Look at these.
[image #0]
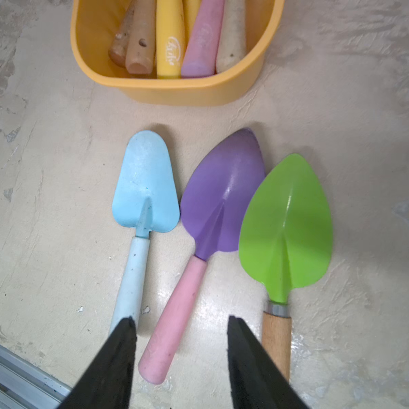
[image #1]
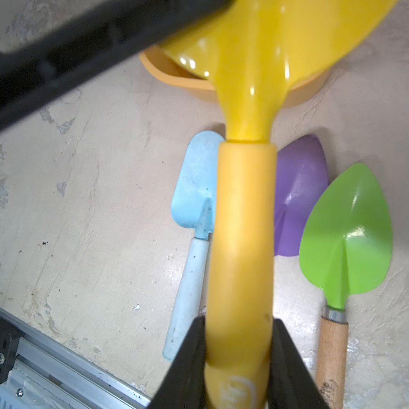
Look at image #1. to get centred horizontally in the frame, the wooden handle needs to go left.
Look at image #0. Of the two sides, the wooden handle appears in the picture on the left.
